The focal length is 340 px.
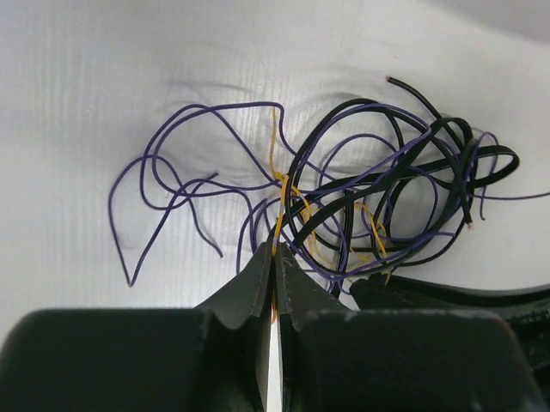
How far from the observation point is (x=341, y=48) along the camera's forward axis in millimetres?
188

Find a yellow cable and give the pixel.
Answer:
(281, 215)

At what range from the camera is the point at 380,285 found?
23.3cm

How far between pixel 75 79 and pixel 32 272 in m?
0.114

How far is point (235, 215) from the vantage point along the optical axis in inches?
8.28

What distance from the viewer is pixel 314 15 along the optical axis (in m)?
0.179

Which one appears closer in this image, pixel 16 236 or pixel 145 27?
pixel 145 27

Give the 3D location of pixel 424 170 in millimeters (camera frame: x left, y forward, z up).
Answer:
(-105, 220, 28)

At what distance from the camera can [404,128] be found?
212 mm

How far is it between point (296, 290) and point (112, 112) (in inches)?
5.68

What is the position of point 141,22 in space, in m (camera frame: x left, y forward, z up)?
(0.062, 0.164, 0.094)

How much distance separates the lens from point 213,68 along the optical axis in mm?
178

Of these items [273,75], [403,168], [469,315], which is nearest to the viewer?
[469,315]

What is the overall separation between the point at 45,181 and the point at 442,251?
0.877 feet

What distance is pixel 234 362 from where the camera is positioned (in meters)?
0.053

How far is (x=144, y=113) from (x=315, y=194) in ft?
0.357

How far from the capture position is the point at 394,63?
19.7 cm

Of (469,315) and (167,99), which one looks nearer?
(469,315)
